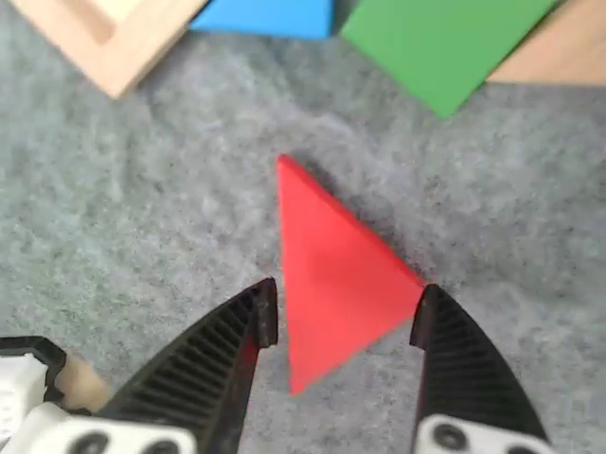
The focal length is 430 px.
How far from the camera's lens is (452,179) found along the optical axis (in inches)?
5.31

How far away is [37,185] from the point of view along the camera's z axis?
0.481 ft

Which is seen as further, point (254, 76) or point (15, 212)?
point (15, 212)

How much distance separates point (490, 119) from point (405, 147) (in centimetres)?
2.5

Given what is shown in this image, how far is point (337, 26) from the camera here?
0.115m

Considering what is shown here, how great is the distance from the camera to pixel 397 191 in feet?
0.453

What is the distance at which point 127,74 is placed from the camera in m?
0.116

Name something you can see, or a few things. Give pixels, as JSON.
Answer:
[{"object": "red triangle", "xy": [332, 270]}]

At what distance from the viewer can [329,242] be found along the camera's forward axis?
0.139m

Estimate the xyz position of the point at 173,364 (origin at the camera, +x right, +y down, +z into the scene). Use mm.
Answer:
(-26, 30, 91)

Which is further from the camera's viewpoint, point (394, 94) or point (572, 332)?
point (572, 332)

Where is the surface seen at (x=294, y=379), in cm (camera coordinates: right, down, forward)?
(-0.1, 6.4, 17.4)

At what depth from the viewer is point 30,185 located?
0.481 ft

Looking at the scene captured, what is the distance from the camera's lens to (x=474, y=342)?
9.9 cm

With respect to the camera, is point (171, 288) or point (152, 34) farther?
point (171, 288)

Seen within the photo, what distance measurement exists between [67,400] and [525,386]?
205 mm

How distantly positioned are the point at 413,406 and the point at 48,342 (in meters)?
0.157

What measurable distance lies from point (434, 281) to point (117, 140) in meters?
0.117
